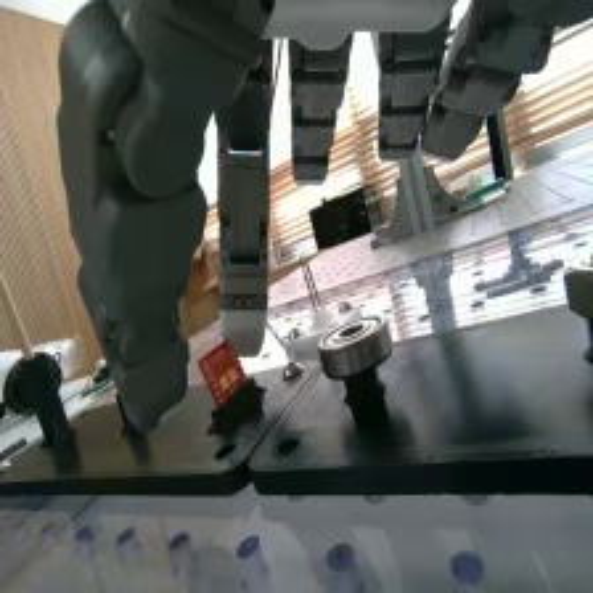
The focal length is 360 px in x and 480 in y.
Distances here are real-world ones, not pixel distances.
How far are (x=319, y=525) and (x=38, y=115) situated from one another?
326.6cm

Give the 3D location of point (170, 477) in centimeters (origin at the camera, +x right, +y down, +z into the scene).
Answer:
(-4.4, 4.7, 12.3)

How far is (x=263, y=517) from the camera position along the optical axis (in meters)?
0.10

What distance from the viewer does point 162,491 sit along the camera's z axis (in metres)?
0.13

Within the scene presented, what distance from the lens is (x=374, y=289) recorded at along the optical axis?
0.28 metres

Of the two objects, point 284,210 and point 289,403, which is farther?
point 284,210

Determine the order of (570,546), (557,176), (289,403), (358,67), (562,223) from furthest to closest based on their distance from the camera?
(358,67) → (557,176) → (562,223) → (289,403) → (570,546)

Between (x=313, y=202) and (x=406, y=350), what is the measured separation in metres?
2.81

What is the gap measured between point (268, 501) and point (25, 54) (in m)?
3.43

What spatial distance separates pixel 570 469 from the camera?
2.68 inches

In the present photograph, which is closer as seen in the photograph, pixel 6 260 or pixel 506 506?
pixel 506 506

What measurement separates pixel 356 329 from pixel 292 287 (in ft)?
1.19

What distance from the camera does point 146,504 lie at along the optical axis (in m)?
0.13

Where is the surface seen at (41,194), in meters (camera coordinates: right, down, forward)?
(-1.786, -0.525, 2.478)

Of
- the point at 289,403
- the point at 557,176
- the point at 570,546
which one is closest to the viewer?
the point at 570,546

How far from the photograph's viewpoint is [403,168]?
19.29 inches

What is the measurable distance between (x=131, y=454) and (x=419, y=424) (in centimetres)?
12.1

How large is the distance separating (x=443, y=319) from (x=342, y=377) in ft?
0.27

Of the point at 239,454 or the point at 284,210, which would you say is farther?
the point at 284,210

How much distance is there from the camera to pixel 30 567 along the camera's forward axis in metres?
0.12

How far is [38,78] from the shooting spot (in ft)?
8.58

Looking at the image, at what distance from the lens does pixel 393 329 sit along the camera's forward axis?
18.9cm

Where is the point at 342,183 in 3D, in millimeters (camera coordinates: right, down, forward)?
(322, -636, 2745)
